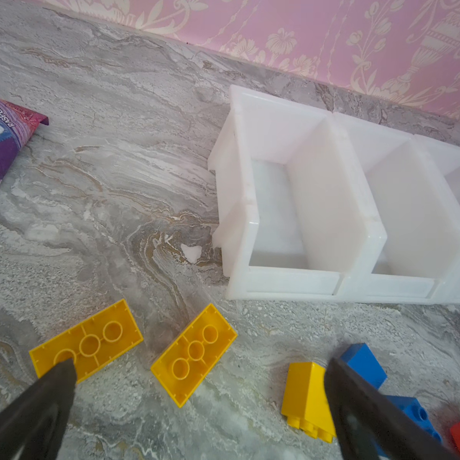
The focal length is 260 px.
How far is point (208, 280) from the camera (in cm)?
24.3
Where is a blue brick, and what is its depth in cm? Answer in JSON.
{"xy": [357, 357], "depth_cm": 23.7}
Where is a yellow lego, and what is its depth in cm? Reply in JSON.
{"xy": [199, 347], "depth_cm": 19.8}
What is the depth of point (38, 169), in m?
0.241
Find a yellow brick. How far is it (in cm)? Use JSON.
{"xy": [306, 409], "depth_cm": 18.9}
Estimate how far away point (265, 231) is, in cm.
28.5
